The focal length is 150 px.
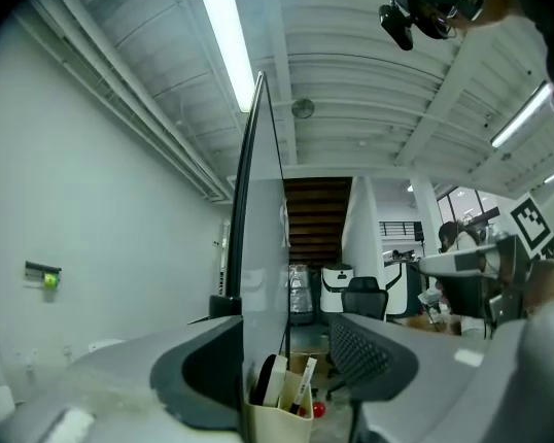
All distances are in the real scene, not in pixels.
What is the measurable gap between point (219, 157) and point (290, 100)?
1406 millimetres

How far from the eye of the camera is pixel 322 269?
2.621 m

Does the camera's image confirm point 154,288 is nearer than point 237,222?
No

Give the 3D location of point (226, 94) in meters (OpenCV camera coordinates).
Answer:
(-0.458, -1.155, 1.169)

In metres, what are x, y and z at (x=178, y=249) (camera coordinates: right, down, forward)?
(-1.429, 0.393, 2.020)

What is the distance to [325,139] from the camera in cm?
189.6

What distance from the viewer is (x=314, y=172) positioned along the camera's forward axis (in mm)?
2159

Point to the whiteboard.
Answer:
(262, 237)

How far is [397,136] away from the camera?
1.639 metres

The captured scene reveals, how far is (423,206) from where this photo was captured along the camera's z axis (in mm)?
1737

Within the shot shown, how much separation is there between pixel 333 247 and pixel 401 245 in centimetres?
498.6

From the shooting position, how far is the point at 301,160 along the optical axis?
85.76 inches

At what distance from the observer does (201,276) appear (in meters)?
2.465

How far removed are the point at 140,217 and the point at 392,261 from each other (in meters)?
3.411

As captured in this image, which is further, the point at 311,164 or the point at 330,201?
the point at 330,201

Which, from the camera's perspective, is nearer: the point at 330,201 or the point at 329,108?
the point at 329,108

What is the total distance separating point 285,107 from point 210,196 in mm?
1990

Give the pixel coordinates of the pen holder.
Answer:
(281, 421)

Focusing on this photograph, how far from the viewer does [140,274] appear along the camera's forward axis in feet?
4.447
